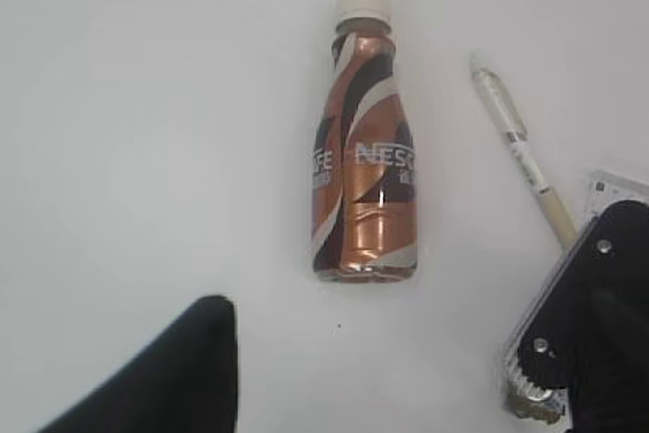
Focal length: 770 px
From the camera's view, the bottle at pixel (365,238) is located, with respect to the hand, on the left.
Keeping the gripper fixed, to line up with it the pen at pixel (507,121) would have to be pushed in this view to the left.
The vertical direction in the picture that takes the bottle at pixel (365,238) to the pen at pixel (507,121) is up.
